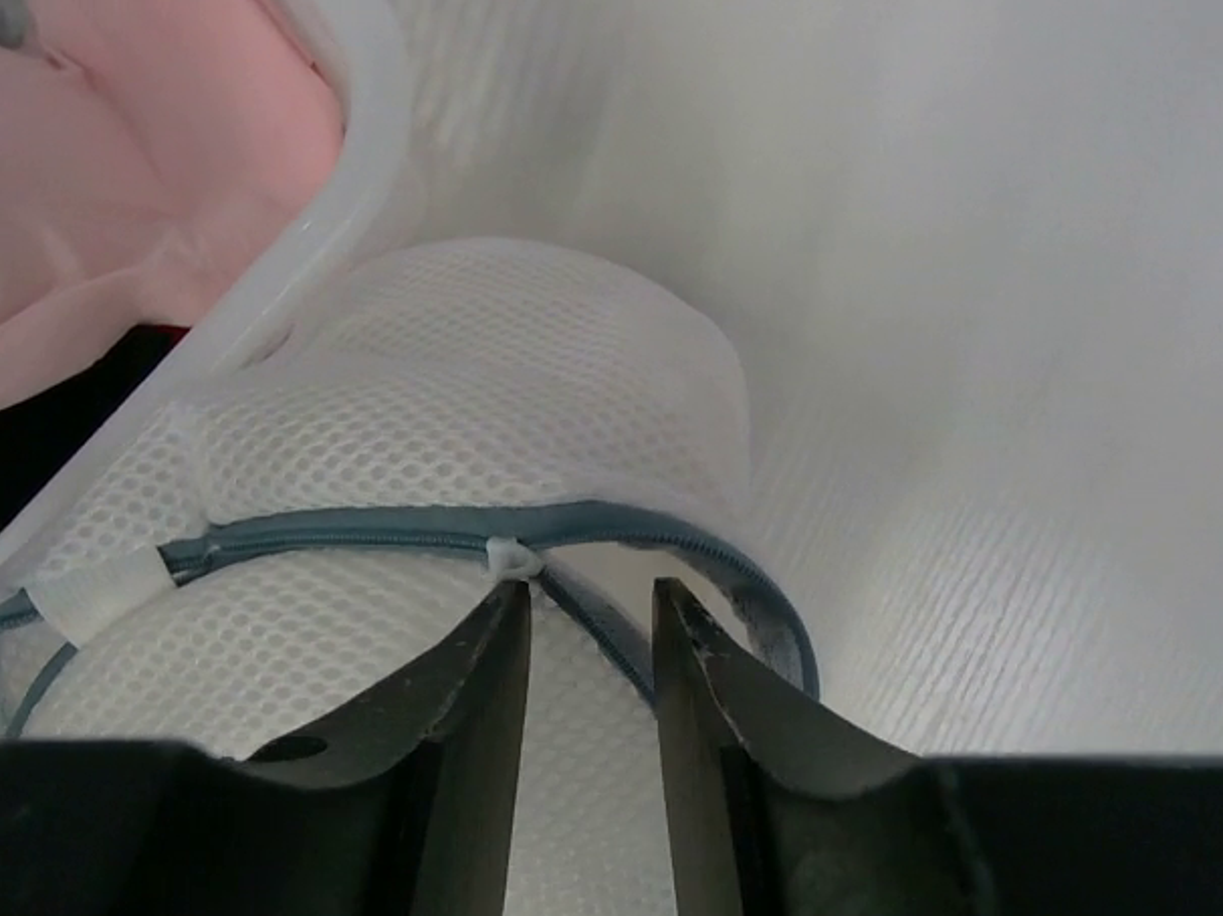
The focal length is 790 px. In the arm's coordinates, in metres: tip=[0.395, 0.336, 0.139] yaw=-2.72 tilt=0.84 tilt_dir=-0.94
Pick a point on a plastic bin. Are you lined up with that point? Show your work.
Plastic bin: at (360, 214)
Going straight down, the gripper lands at: (593, 588)
Offset right in the image ≈ -0.055 m
Offset up in the image ≈ 0.076 m
Image right, in the arm's axes = (cos(yaw), sin(yaw)) = (cos(-2.72), sin(-2.72)) = (-0.912, -0.409)
Image up, in the arm's axes = (-sin(yaw), cos(yaw)) = (0.409, -0.912)
Move = offset right × image right + offset up × image up = -0.055 × (-0.912, -0.409) + 0.076 × (0.409, -0.912) = (0.081, -0.047) m
Goal = tip + move = (0.395, 0.336) + (0.081, -0.047) = (0.476, 0.289) m
Distance to move = √(0.081² + (-0.047)²) = 0.094 m
Lined up (within 0.02 m)? 0.094 ≥ 0.02, so no
